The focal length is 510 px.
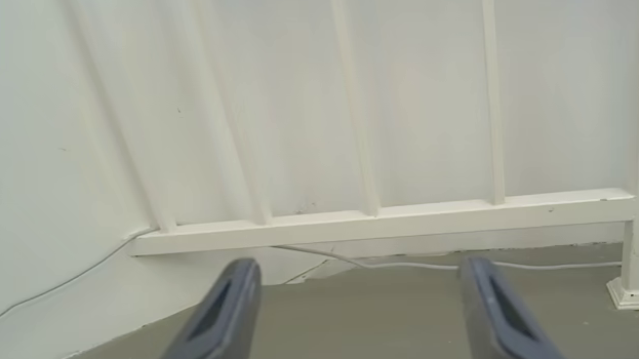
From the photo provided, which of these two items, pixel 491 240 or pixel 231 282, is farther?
pixel 491 240

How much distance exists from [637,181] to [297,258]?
2.097 feet

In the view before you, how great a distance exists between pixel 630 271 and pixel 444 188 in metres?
0.376

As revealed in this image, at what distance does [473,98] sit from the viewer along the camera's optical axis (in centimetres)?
92.5

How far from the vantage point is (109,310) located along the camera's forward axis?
93.2 centimetres

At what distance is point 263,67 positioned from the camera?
992 mm

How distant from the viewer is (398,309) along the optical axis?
33.23 inches

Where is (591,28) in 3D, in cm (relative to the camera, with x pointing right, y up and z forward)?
(45.4, 25.2, 83.9)

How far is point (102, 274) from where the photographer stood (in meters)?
0.911

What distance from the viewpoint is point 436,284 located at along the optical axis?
0.894 meters

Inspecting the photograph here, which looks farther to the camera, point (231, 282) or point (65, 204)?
point (65, 204)

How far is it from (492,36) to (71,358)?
893 mm

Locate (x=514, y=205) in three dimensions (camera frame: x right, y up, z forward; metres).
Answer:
(0.285, -0.039, 0.718)

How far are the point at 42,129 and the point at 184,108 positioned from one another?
23.0 centimetres

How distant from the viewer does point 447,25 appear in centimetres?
89.7

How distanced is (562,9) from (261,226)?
2.033 feet

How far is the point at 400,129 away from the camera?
0.982m

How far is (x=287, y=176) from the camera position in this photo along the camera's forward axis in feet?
3.493

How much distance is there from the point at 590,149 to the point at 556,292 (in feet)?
0.946

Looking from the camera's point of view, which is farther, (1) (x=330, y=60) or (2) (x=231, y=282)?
(1) (x=330, y=60)

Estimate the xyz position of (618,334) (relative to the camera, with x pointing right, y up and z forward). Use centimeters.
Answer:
(42.4, -21.9, 66.6)
